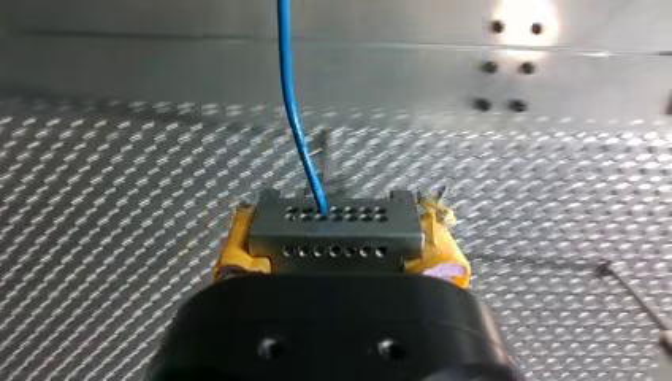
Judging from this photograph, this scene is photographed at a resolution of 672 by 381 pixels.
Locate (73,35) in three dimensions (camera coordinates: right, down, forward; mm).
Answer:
(-219, -139, 396)

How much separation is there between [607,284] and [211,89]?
434 mm

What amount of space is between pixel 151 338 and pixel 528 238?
1.336 ft

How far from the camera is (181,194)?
45.2 centimetres

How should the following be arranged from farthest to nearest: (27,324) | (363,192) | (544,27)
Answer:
1. (27,324)
2. (363,192)
3. (544,27)

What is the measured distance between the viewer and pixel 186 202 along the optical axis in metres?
0.455

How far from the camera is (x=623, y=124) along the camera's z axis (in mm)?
423

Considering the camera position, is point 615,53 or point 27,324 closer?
point 615,53

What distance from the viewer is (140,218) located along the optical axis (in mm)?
462

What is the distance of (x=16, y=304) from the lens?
502 millimetres

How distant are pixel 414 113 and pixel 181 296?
299 millimetres

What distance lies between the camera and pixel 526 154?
0.436m

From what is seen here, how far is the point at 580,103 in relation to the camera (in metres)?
0.416

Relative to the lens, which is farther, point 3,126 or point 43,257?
point 43,257

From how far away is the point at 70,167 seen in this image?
0.442m

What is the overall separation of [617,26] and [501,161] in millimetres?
140

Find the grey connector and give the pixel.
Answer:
(333,238)

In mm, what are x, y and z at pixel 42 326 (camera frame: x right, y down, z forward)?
(-317, 131, 512)
